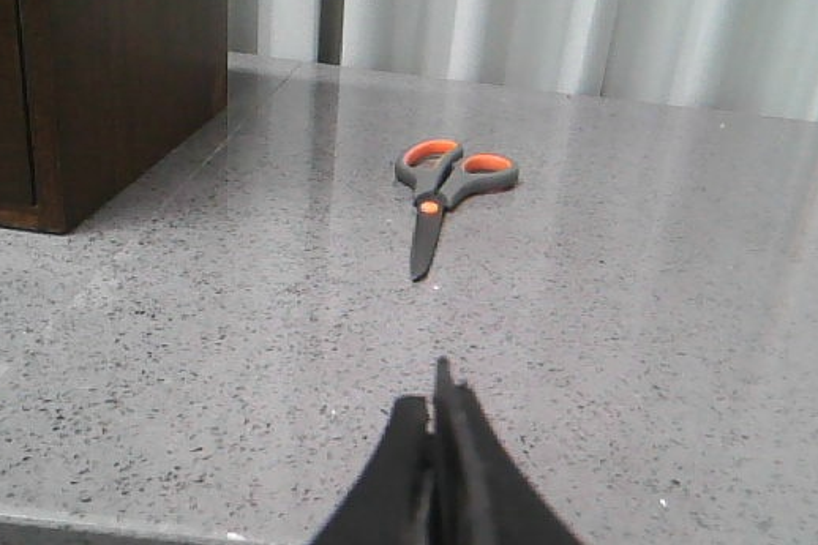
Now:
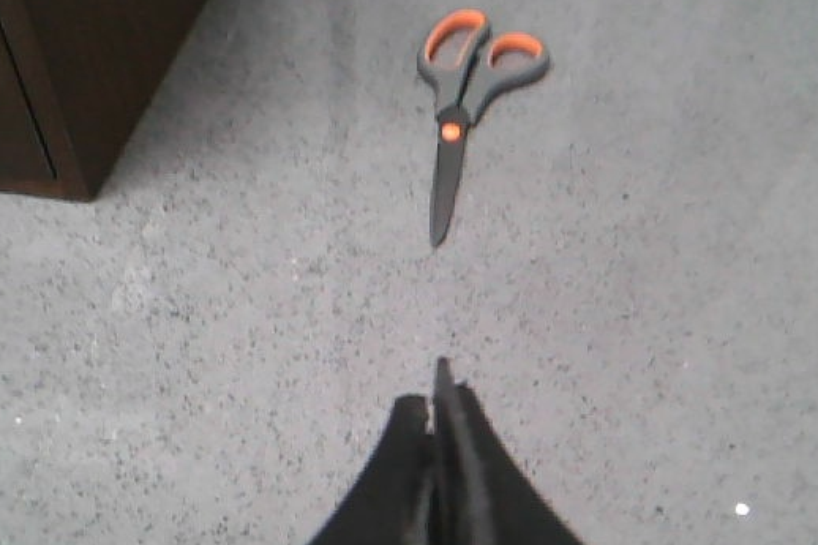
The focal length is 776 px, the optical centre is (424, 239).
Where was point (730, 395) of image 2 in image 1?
[734, 399]
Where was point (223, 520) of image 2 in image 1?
[174, 469]
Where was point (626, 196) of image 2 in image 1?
[602, 261]
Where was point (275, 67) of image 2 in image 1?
[260, 167]
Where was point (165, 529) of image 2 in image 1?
[104, 474]
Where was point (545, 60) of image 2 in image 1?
[515, 171]
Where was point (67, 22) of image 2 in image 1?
[78, 45]
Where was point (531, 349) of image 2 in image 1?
[519, 356]
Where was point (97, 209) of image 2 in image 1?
[70, 239]
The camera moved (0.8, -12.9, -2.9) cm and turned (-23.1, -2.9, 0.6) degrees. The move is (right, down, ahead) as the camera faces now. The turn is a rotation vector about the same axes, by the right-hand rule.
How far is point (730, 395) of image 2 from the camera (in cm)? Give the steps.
Match in image 1: (734, 399)
Lens distortion: small
Without the rotation = (734, 399) rotated by (23.1, 2.9, -0.6) degrees = (781, 78)
Parallax in y = 78 - 395 = -317 px
Pixels from centre = 78 - 239 = -161 px
Depth = (focal length · move down - pixels from centre · move ahead) / parallax = (776 · (-12.9) - (-161) · (-2.9)) / (-317) = (-10010.4 - 466.9) / (-317) = -10477.3 / (-317) = 33.1 cm
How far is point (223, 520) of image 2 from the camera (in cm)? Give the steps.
Match in image 1: (174, 469)
Lens distortion: small
Without the rotation = (174, 469) rotated by (23.1, 2.9, -0.6) degrees = (226, 151)
Parallax in y = 151 - 520 = -369 px
Pixels from centre = 151 - 239 = -88 px
Depth = (focal length · move down - pixels from centre · move ahead) / parallax = (776 · (-12.9) - (-88) · (-2.9)) / (-369) = (-10010.4 - 255.2) / (-369) = -10265.6 / (-369) = 27.8 cm
